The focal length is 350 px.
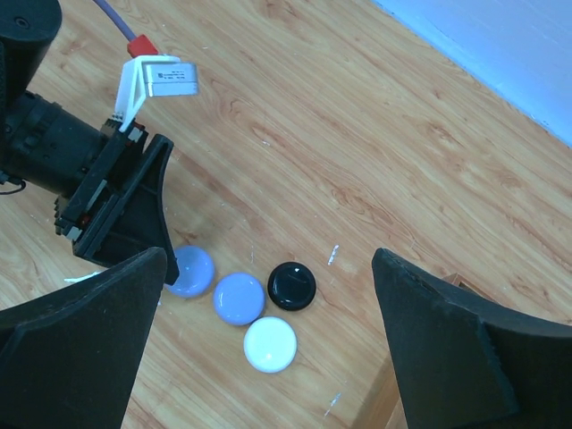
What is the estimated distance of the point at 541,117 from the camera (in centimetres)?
56.2

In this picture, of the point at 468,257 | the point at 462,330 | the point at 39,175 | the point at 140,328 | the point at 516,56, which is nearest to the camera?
the point at 462,330

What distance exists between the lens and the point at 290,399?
1.049ft

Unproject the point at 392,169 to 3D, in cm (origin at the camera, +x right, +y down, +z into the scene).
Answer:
(14.2, -5.6, 45.2)

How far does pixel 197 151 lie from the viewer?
401 millimetres

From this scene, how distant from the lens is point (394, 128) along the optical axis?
0.48m

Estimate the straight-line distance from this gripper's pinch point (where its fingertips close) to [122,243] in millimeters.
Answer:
154

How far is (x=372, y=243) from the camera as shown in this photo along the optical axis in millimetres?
402

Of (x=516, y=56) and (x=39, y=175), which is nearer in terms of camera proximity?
(x=39, y=175)

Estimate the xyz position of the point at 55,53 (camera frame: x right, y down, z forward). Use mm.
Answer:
(-273, -191, 413)

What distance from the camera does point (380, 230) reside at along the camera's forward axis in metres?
0.41

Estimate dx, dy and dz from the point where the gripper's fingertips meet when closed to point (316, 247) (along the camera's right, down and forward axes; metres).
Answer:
(0.043, 0.019, 0.237)

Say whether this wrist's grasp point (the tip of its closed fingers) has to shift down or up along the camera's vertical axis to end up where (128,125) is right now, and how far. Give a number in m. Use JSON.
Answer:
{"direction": "up", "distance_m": 0.080}

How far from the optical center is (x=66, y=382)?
82 mm

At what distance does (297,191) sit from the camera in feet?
1.34

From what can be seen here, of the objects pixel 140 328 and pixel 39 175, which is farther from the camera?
pixel 39 175

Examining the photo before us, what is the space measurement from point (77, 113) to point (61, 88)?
0.127ft

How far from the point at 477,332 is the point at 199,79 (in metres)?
0.44

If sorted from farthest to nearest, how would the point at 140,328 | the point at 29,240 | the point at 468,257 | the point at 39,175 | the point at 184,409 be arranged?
the point at 468,257 → the point at 29,240 → the point at 184,409 → the point at 39,175 → the point at 140,328

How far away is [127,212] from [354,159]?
0.29 meters

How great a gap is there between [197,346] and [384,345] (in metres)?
0.19

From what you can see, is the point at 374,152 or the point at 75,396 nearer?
the point at 75,396

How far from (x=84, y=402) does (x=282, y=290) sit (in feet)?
0.84

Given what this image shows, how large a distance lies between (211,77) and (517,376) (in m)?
0.46

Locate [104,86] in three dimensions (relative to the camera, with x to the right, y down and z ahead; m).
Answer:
(-0.213, -0.150, 0.410)

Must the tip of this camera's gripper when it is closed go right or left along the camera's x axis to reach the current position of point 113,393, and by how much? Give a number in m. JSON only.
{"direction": "left", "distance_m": 0.046}

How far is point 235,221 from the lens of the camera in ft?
1.24
